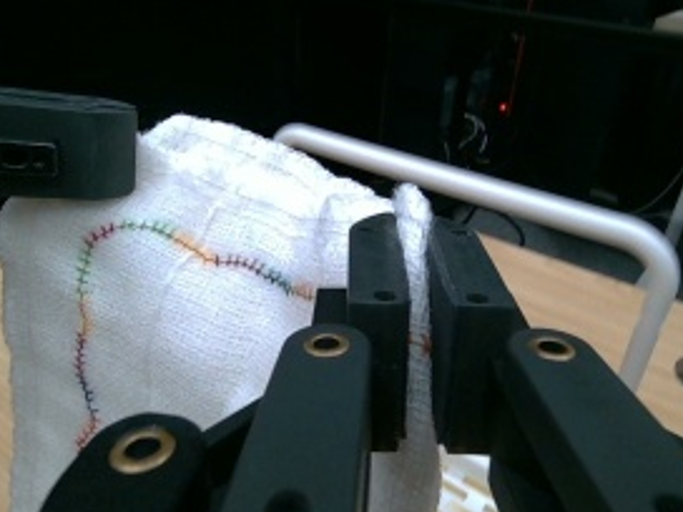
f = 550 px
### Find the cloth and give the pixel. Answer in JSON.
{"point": [172, 282]}

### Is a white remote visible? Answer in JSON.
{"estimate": false}

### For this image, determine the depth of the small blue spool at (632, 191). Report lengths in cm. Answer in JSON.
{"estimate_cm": null}

